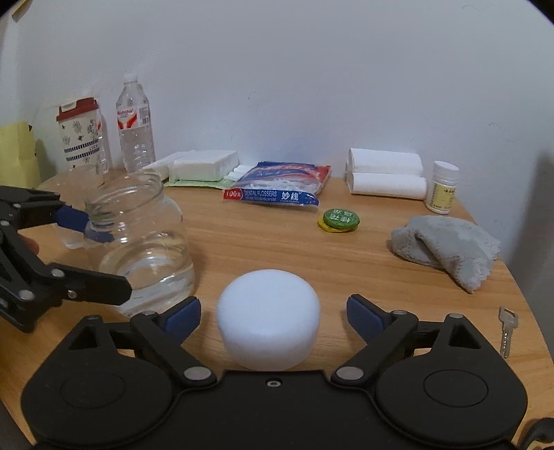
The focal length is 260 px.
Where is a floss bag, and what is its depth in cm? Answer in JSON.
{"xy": [277, 185], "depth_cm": 32.3}
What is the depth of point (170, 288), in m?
0.172
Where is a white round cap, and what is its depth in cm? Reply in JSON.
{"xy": [268, 317], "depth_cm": 11.7}
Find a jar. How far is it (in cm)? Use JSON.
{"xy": [139, 242], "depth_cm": 15.3}
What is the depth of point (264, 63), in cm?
36.5
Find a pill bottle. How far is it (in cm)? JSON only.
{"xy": [443, 192], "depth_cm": 30.0}
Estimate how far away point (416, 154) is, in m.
0.365
